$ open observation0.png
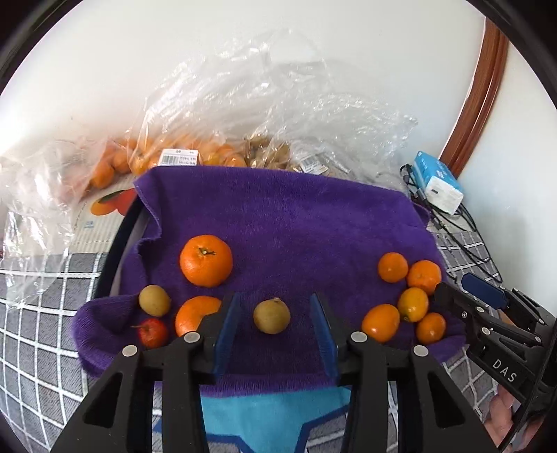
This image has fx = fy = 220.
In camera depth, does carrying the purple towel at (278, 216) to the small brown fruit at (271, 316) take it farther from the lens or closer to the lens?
Closer.

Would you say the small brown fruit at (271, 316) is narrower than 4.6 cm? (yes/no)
Yes.

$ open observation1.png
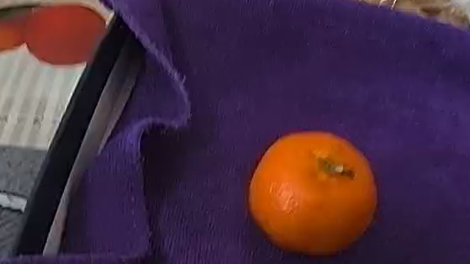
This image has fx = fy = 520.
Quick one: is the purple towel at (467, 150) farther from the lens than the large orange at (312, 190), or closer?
Farther.

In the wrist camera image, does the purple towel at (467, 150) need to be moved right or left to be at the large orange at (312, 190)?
Left.

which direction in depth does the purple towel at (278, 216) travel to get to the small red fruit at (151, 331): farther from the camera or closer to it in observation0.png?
Closer.

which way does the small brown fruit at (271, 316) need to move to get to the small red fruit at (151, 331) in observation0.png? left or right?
Left.

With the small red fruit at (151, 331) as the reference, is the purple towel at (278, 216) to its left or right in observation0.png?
Right.

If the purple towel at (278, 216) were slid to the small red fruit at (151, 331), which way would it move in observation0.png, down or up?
Down.

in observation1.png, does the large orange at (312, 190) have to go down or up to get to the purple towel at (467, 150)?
Up.

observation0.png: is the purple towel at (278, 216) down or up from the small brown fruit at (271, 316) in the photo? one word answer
Up.

